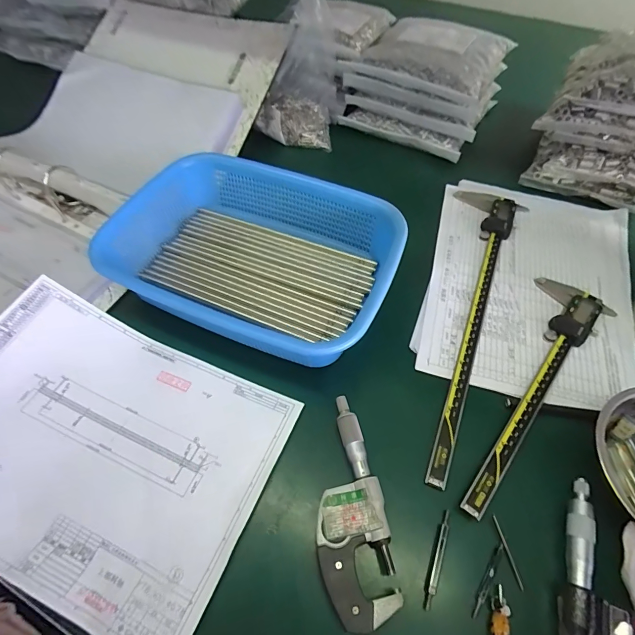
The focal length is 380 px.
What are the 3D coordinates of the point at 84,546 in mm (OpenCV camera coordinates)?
(-177, 174, 286)

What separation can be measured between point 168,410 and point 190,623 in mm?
162

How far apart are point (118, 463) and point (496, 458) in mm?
321

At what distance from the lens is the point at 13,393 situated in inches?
12.92

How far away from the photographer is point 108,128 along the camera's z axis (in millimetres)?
556

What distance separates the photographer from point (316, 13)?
1.619 ft

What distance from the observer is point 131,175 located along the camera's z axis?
58.7 centimetres

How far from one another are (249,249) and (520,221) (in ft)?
1.13

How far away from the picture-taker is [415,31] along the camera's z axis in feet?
1.78

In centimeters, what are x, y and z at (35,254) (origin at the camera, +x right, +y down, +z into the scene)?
(-31.9, -7.1, 42.4)

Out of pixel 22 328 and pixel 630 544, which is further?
pixel 22 328

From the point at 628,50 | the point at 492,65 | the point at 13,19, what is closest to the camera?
the point at 628,50

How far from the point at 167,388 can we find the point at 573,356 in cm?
40.2

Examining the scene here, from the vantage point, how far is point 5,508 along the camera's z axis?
293mm

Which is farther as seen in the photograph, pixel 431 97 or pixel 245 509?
pixel 431 97

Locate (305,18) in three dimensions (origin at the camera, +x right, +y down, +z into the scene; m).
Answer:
(-0.016, -0.403, 0.505)

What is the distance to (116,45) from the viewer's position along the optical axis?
0.52m

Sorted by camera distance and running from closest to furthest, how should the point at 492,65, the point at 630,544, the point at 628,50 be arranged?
the point at 630,544 < the point at 628,50 < the point at 492,65

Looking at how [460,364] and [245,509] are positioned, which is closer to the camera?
[245,509]

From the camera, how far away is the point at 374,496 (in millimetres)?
290

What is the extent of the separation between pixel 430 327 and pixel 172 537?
30.1cm

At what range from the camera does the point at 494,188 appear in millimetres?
508

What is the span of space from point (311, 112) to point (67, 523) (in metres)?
0.57
